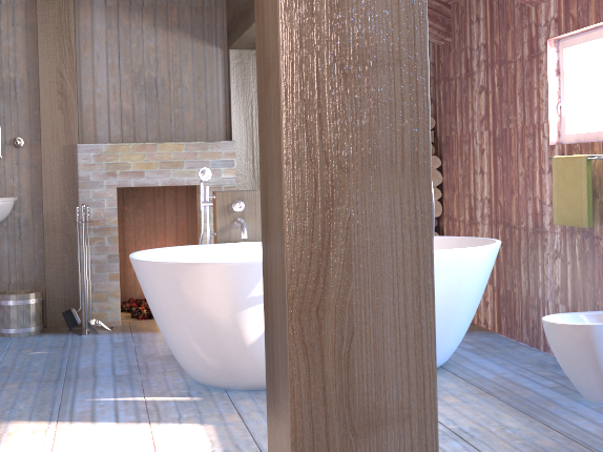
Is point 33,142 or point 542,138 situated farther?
point 33,142

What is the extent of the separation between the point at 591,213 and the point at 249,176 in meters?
3.00

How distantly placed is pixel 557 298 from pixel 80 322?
3205 millimetres

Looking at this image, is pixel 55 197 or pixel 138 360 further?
pixel 55 197

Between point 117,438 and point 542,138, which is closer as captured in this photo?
point 117,438

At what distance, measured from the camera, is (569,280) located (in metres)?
4.98

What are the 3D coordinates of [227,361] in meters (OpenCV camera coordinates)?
(-0.35, 0.64, 4.45)

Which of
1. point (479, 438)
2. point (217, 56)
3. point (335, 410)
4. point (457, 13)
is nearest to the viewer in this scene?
point (335, 410)

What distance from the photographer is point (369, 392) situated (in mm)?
1574

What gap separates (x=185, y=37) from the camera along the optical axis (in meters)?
6.87

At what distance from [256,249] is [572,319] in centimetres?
192

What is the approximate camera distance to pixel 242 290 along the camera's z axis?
4325 millimetres

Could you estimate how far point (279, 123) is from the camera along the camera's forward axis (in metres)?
1.54

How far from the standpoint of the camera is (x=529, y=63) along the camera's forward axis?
17.5ft

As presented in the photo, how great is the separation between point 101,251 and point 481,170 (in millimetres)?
2707

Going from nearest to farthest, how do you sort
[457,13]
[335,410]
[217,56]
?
[335,410] < [457,13] < [217,56]

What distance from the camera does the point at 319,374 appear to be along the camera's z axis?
1.55 m

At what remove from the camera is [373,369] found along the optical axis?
1572 mm

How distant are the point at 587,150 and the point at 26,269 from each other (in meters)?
4.03

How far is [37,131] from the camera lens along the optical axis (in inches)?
263

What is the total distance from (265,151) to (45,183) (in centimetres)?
524

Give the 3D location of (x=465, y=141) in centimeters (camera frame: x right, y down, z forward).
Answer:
(113, -58, 636)

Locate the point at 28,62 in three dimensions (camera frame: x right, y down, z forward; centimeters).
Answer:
(-195, -117, 665)
